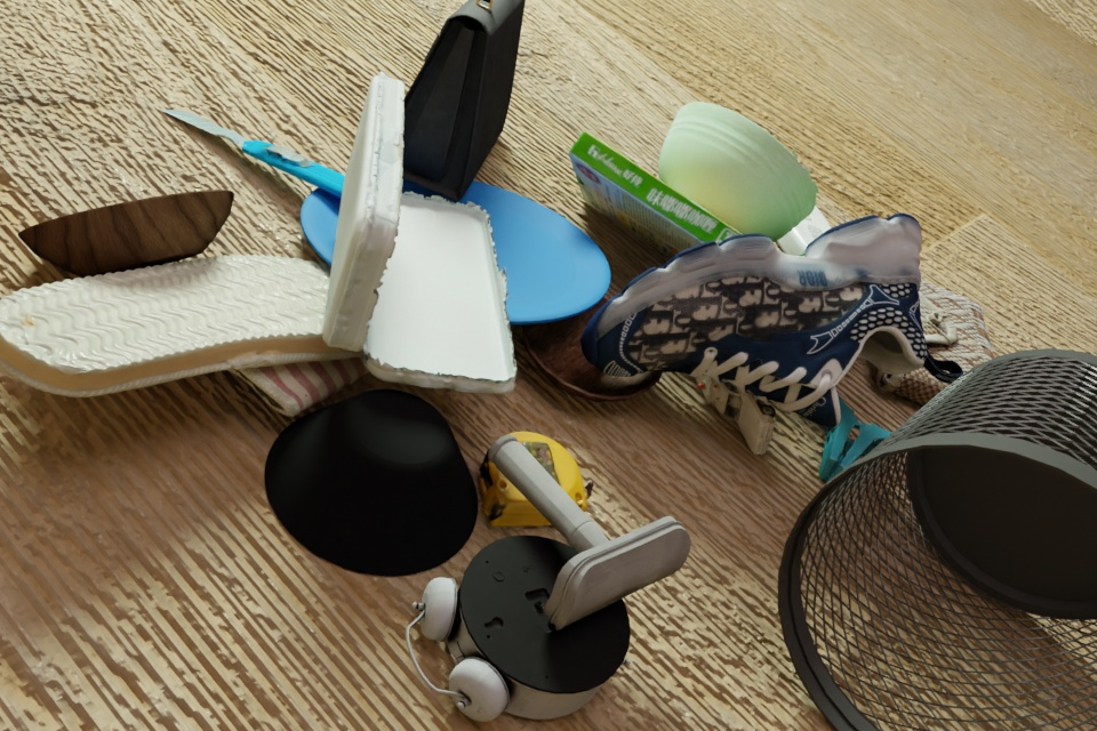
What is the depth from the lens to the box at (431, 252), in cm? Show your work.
Opposite edges: (403, 84), (364, 356)
Physical size across the line of sight ≈ 16.7 cm
Size in pixels = sqrt((403 - 364)^2 + (356 - 84)^2) = 275 px
Focal length ≈ 1050 px
Depth = focal length * physical size / size in pixels = 1050 * 16.7 / 275 = 63.8 cm
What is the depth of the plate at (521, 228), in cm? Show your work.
Opposite edges: (306, 196), (605, 294)
Physical size across the line of sight ≈ 22.8 cm
Size in pixels = sqrt((605 - 306)^2 + (294 - 196)^2) = 315 px
Depth = focal length * physical size / size in pixels = 1050 * 22.8 / 315 = 76.0 cm
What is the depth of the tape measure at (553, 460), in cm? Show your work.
Opposite edges: (477, 479), (584, 480)
Physical size across the line of sight ≈ 6.5 cm
Size in pixels = sqrt((584 - 477)^2 + (480 - 479)^2) = 107 px
Depth = focal length * physical size / size in pixels = 1050 * 6.5 / 107 = 63.8 cm
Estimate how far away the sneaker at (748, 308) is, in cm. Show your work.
Opposite edges: (584, 356), (919, 308)
Physical size across the line of sight ≈ 23.5 cm
Size in pixels = sqrt((919 - 584)^2 + (356 - 308)^2) = 338 px
Depth = focal length * physical size / size in pixels = 1050 * 23.5 / 338 = 73.0 cm
